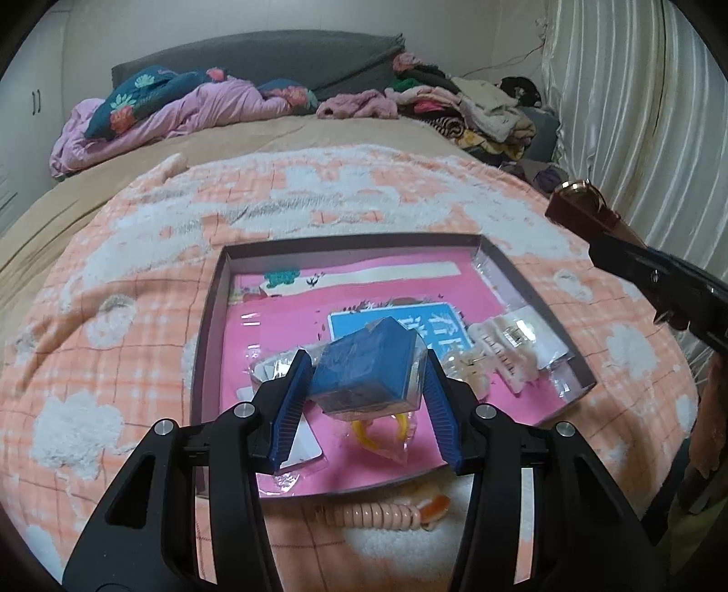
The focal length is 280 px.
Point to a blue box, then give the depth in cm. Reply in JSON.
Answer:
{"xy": [368, 370], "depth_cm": 9.1}

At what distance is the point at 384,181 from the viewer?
0.534 meters

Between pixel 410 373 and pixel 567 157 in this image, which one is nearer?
pixel 410 373

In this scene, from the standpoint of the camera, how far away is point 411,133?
3.293 ft

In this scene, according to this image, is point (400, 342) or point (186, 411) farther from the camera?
point (186, 411)

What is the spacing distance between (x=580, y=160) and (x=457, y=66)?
1170mm

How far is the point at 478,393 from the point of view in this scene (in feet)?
0.590

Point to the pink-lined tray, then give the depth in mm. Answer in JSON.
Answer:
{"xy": [206, 337], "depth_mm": 182}

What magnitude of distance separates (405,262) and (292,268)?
12.4 centimetres

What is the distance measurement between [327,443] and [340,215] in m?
0.308

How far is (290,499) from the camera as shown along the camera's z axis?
0.109 metres

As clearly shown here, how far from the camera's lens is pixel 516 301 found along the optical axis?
0.903ft

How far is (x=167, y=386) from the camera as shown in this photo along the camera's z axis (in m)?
0.174

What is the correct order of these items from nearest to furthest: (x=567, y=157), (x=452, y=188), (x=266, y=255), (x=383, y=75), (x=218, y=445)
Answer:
(x=218, y=445) → (x=266, y=255) → (x=452, y=188) → (x=567, y=157) → (x=383, y=75)

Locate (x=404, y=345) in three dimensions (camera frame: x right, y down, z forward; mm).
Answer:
(15, 21, 103)

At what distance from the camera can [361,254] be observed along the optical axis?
302 millimetres

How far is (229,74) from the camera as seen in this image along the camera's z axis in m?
1.253

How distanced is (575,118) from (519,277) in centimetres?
182.2

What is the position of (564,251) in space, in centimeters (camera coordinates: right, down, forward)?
(35.6, -6.8, 40.0)
